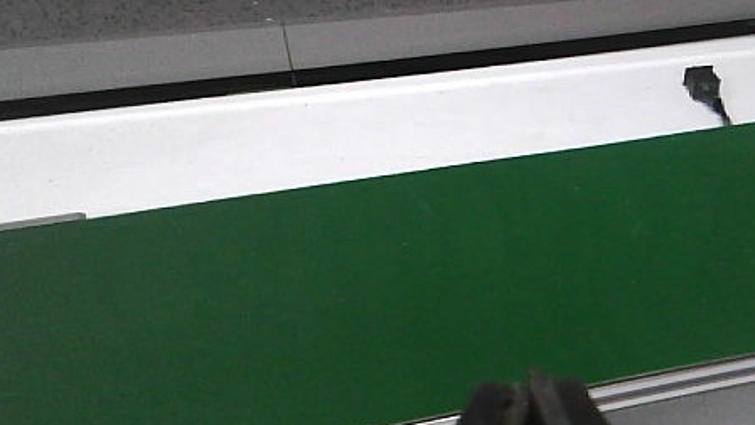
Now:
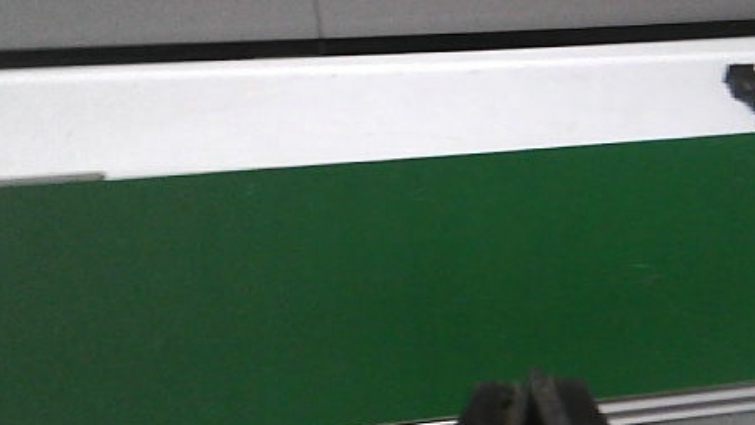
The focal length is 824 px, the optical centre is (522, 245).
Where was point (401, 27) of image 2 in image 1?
[370, 54]
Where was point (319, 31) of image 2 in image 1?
[290, 63]
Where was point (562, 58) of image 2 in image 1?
[527, 73]
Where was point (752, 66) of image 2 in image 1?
[710, 68]
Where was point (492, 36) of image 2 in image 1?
[459, 56]
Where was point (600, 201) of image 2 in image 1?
[567, 206]
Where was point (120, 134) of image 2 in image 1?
[101, 175]
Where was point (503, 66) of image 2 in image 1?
[471, 85]
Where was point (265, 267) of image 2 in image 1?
[246, 290]
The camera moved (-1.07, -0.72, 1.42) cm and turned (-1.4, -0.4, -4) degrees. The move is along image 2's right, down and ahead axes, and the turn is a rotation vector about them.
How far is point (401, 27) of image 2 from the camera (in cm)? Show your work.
Same point in image 1: (370, 54)
Lens distortion: small
With the camera's turn undone = (370, 54) rotated by (1.4, 0.4, 4) degrees = (389, 23)
Parallax in x = 389 - 401 = -12 px
Pixels from centre = 389 - 522 = -133 px
Depth = (focal length * move right - pixels from centre * move ahead) / parallax = (824 * (-1.07) - (-133) * 1.42) / (-12) = (-881.68 - (-188.86)) / (-12) = -692.82 / (-12) = 57.7 cm
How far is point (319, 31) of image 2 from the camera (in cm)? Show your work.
Same point in image 1: (290, 63)
Lens distortion: small
With the camera's turn undone = (290, 63) rotated by (1.4, 0.4, 4) degrees = (309, 26)
Parallax in x = 309 - 319 = -10 px
Pixels from centre = 309 - 522 = -213 px
Depth = (focal length * move right - pixels from centre * move ahead) / parallax = (824 * (-1.07) - (-213) * 1.42) / (-10) = (-881.68 - (-302.46)) / (-10) = -579.22 / (-10) = 57.9 cm
